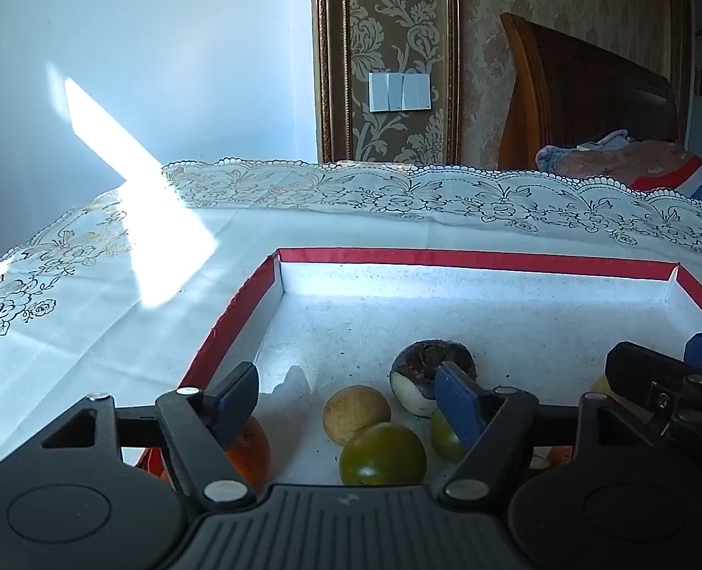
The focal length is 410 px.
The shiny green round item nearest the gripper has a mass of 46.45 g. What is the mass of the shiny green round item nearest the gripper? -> 46.45 g
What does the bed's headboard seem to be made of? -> Dark brown wood
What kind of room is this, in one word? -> Bedroom
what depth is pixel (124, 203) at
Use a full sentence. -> The camera is separated from pixel (124, 203) by 49.3 cm.
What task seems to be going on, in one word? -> Grasping
